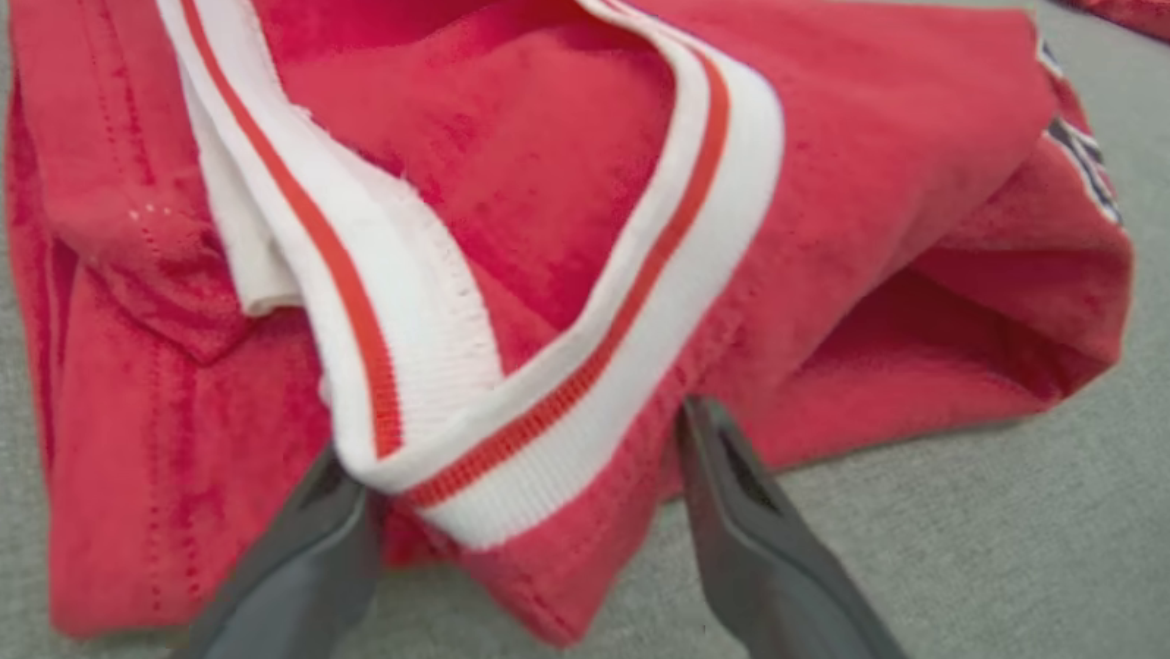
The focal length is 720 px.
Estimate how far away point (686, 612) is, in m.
0.127
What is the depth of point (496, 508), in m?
0.088
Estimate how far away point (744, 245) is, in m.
0.101
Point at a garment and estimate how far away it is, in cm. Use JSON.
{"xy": [455, 201], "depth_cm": 11.5}
